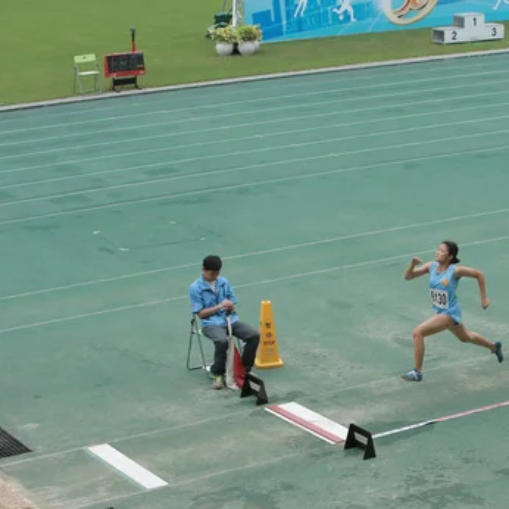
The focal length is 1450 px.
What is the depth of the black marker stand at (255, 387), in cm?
1411.7
